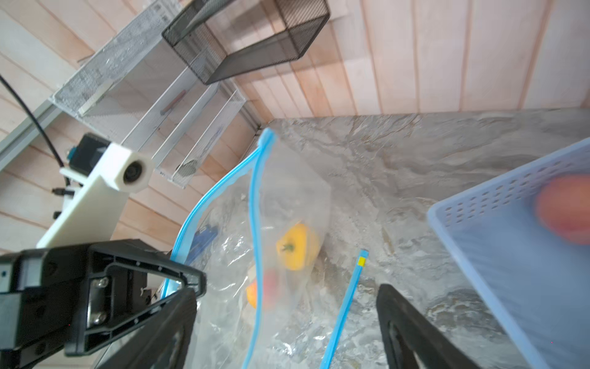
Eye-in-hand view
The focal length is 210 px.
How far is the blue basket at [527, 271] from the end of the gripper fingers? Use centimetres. 34.4 centimetres
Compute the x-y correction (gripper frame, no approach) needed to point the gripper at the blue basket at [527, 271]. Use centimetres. right by 30.0 centimetres, down by 11.7 centimetres
